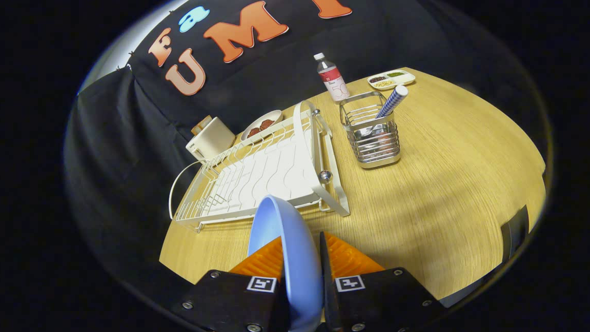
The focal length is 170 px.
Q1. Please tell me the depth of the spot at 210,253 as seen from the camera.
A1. 294 millimetres

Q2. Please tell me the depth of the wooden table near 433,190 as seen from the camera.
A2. 159 millimetres

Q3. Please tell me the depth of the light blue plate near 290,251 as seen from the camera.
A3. 91 millimetres

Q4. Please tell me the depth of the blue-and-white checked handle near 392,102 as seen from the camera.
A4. 131 millimetres

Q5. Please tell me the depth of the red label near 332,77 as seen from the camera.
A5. 387 millimetres

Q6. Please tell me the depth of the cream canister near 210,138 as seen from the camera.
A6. 591 millimetres

